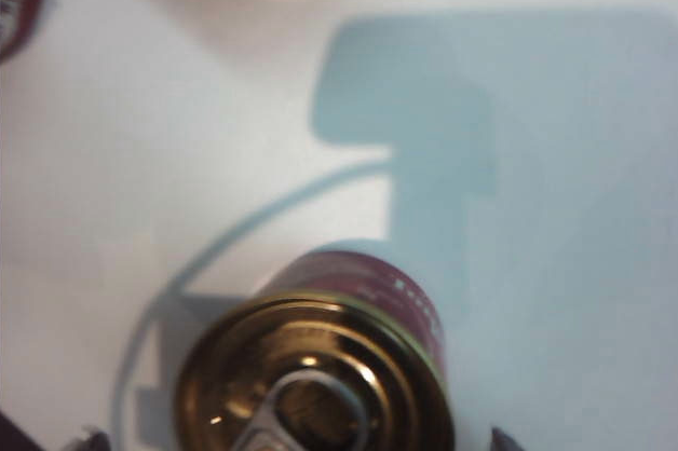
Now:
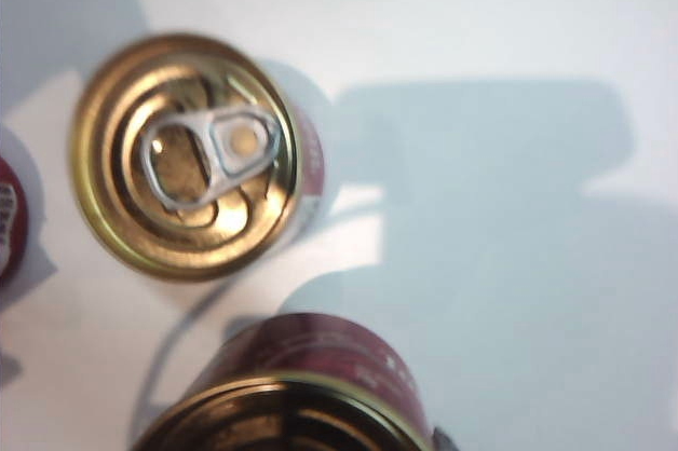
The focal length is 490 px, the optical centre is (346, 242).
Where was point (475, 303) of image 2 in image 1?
[592, 62]
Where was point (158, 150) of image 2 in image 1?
out of view
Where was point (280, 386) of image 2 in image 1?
moved
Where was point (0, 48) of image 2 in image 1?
out of view
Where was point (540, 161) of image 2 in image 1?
out of view
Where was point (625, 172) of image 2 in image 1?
out of view
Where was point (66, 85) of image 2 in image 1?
out of view
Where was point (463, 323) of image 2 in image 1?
[572, 89]
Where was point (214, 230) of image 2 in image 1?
out of view
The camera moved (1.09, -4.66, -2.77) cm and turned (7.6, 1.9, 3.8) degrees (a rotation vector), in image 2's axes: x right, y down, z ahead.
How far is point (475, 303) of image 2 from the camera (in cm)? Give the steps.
Match in image 1: (592, 62)
Lens distortion: small
With the camera's turn undone = (592, 62) rotated by (-7.6, -1.9, -3.8) degrees = (553, 121)
Disparity in y = 121 - 303 = -182 px
Pixels from centre = 121 - 242 = -121 px
Depth = (focal length * move down - pixels from centre * move ahead) / disparity = (490 * (-4.66) - (-121) * (-2.77)) / (-182) = (-2283.4 - 335.17) / (-182) = -2618.57 / (-182) = 14.4 cm
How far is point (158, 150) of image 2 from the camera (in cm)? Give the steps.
Match in image 1: out of view, so can't triangulate
Depth by eye ≈ 11.3 cm
